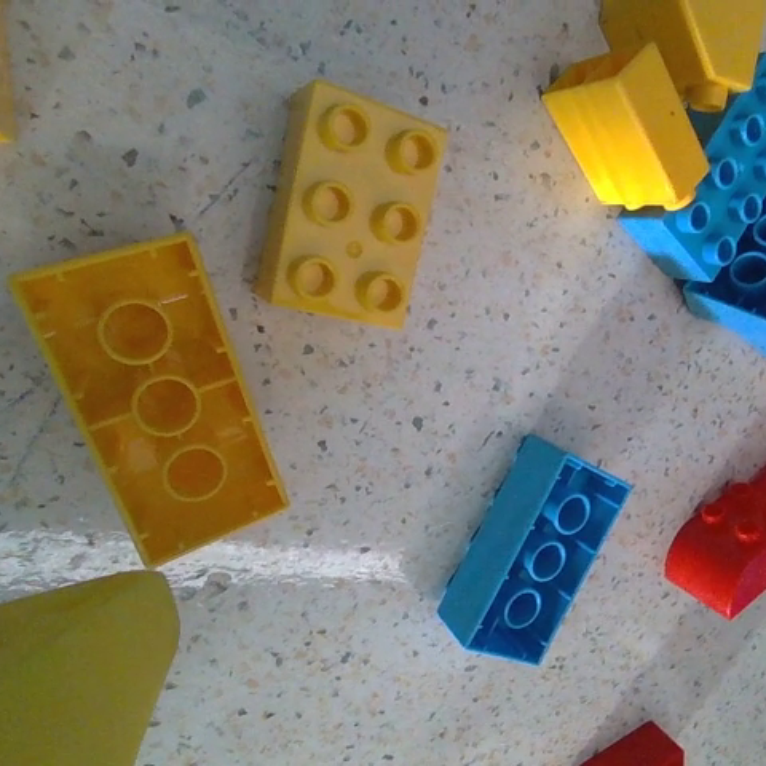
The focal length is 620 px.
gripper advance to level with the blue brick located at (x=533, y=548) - 7.4 cm
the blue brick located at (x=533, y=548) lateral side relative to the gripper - right
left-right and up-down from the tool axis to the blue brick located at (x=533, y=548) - 1.6 cm right, 5.4 cm down
